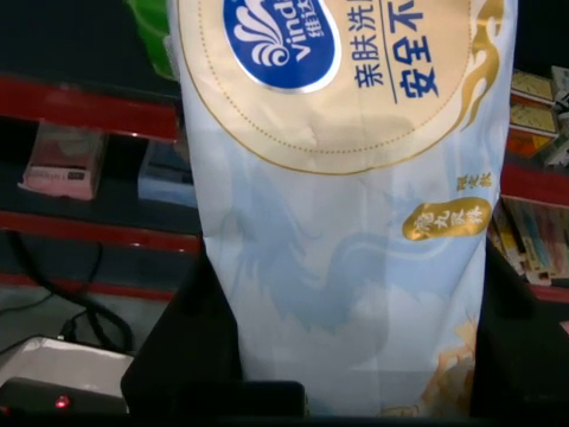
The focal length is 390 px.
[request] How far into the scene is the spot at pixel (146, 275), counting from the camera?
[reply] about 1.101 m
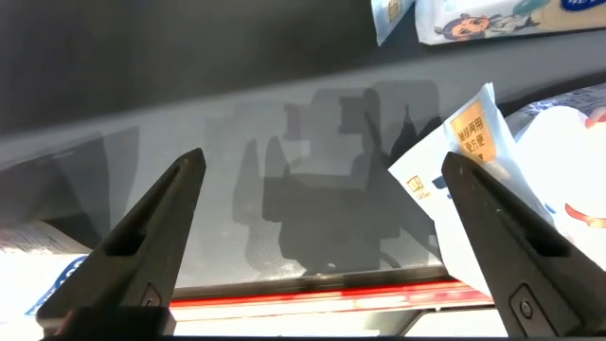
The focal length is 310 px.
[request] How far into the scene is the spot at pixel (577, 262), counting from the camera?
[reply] about 0.078 m
